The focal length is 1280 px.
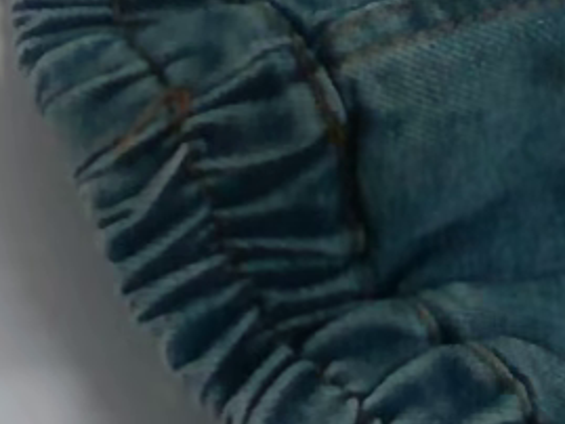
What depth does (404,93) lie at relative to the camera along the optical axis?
0.744ft

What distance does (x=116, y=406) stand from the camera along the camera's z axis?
216 mm

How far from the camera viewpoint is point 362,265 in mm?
225

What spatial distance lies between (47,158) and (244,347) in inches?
1.93

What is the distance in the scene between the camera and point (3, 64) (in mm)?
229

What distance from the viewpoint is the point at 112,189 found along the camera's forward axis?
217 millimetres

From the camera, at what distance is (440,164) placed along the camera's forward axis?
0.228 metres

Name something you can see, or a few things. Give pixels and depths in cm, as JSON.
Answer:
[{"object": "gathered waist", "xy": [204, 173], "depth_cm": 21.9}]

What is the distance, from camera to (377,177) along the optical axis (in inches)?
8.90

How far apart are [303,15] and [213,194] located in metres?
0.037

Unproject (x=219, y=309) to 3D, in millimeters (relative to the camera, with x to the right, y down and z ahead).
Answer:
(-11, 16, 216)

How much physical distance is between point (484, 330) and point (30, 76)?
0.089 m

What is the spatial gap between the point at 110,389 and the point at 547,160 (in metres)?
0.087

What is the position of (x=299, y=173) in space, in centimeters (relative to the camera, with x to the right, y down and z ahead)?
(0.3, -0.7, 22.3)

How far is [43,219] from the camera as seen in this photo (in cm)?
22.2
